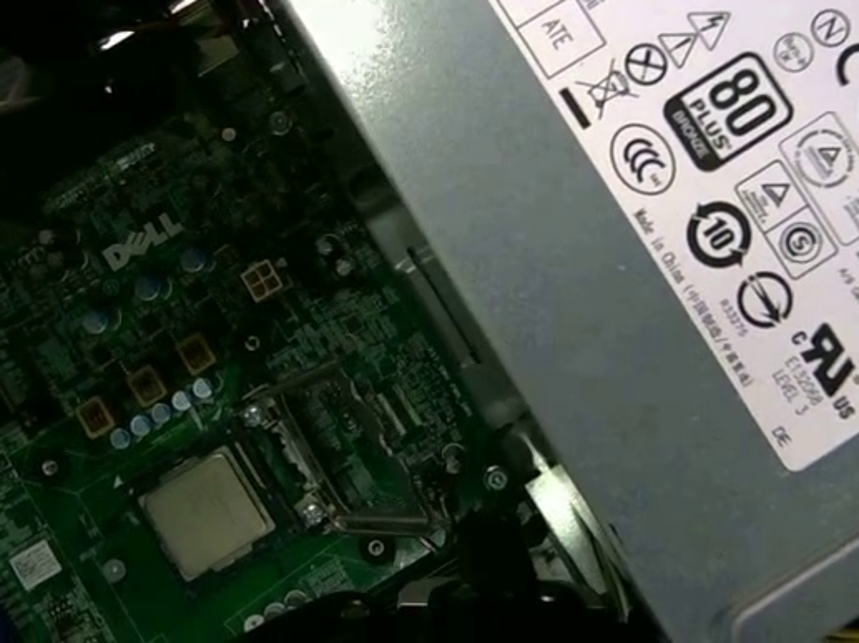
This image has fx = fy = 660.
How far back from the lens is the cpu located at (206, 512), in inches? About 8.0in.
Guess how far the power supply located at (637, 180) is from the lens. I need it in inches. About 2.7in.
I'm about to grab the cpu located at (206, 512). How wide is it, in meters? About 0.032m.
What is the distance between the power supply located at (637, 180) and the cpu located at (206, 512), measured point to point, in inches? About 7.2in.
